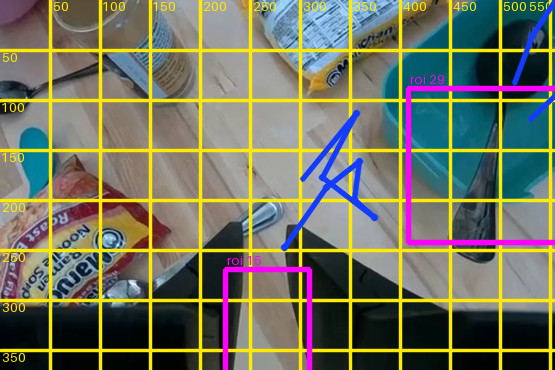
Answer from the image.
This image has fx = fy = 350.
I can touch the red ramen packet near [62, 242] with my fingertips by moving 13.7 centimetres to the left, 7.7 centimetres down and 12.6 centimetres forward.
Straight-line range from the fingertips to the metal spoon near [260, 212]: 15.8 centimetres.
